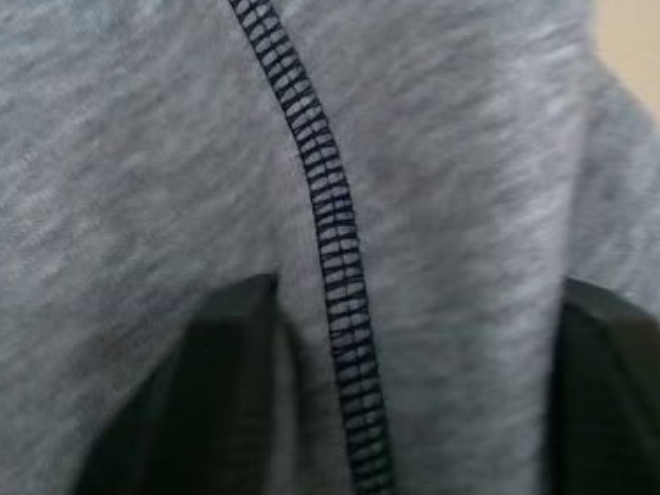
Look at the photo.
If I'm looking through this camera, how far away is the point at (488, 473)?
A: 4.6 centimeters
B: 2.6 centimeters
C: 8.1 centimeters
D: 1.5 centimeters
=> C: 8.1 centimeters
What's the camera depth reading for the point at (595, 409)?
A: 2.2 centimeters
B: 4.9 centimeters
C: 7.3 centimeters
D: 3.3 centimeters
=> C: 7.3 centimeters
How far off is the point at (532, 174) from the point at (388, 157)?
A: 3.8 centimeters
B: 1.8 centimeters
C: 16.6 centimeters
D: 7.9 centimeters
=> B: 1.8 centimeters
How far from the camera would you say the point at (388, 157) is?
A: 8.7 centimeters
B: 4.4 centimeters
C: 17.4 centimeters
=> A: 8.7 centimeters
What depth does the camera see the point at (434, 93) at?
A: 8.3 centimeters
B: 4.6 centimeters
C: 2.5 centimeters
=> A: 8.3 centimeters
How much distance separates the camera from the point at (532, 190)?
A: 20.2 centimeters
B: 8.0 centimeters
C: 12.7 centimeters
D: 5.0 centimeters
=> B: 8.0 centimeters
Along the viewing direction, how far away is the point at (460, 415)?
A: 12.0 centimeters
B: 8.2 centimeters
C: 17.5 centimeters
D: 25.5 centimeters
=> B: 8.2 centimeters
